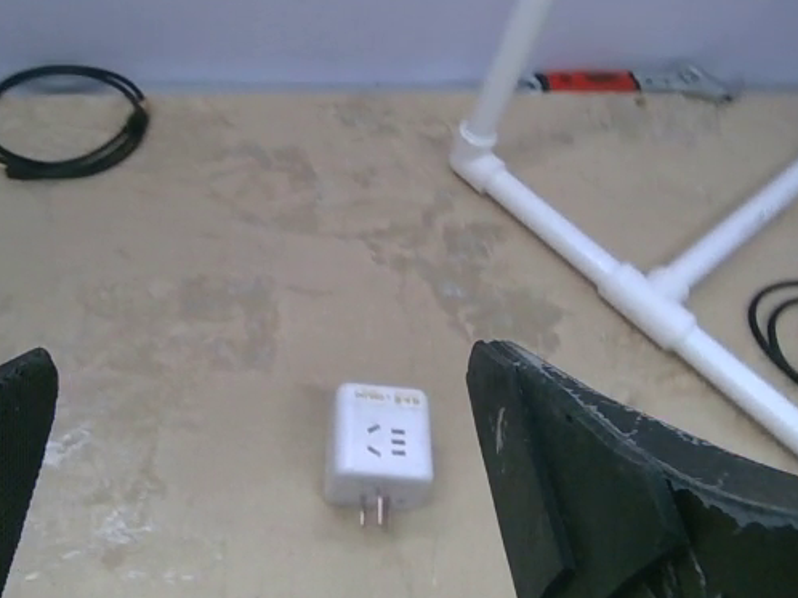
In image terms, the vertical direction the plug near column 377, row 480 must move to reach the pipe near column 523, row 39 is up.
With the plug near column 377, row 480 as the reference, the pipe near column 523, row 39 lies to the right in the picture.
